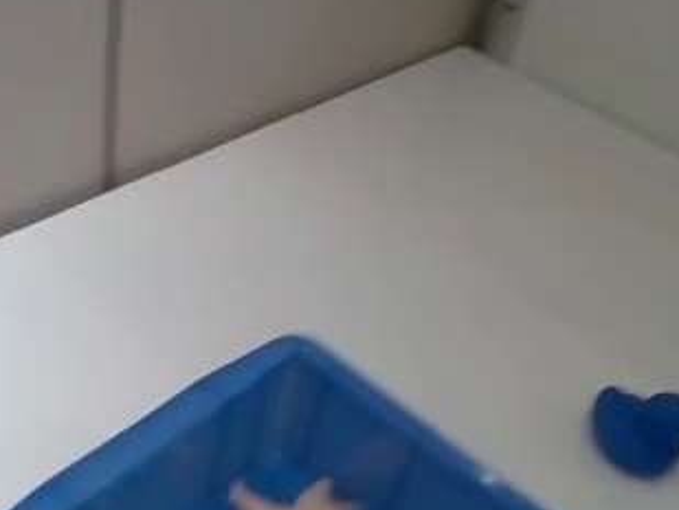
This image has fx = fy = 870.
> Camera distance of the point at (284, 308), in inches? Just the number.
19.0
> Quick one: depth of the blue toy near (642, 429), in inches? Just the number.
16.9
> For this image, determine the depth of the box near (365, 442). Measure in inches. Just the number.
14.0
> How far does the point at (554, 71) lie from the point of view of this shot, in inches? Just the number.
30.5
> Which is nearest the camera out of the point at (255, 291) and the point at (51, 482)?
point at (51, 482)
> By how much does the camera's distance to the point at (332, 284) exceed its distance to the point at (34, 420), in inches? Just the number.
4.8
